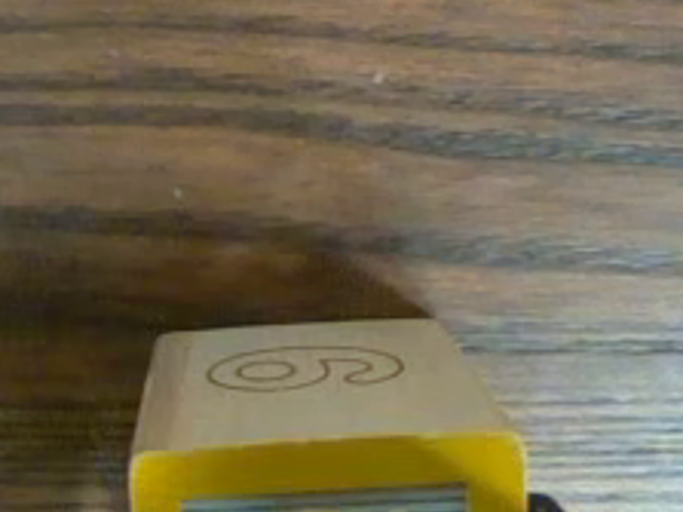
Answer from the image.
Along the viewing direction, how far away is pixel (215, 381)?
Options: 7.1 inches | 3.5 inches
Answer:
3.5 inches
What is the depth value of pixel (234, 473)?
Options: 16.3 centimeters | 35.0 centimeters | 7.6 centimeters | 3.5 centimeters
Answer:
7.6 centimeters
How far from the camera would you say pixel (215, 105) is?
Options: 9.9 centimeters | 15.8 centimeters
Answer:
9.9 centimeters
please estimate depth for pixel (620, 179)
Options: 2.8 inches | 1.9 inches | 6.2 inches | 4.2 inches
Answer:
4.2 inches
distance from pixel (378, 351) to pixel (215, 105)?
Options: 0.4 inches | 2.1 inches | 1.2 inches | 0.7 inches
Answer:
1.2 inches
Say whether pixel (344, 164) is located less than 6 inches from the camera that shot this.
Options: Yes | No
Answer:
Yes
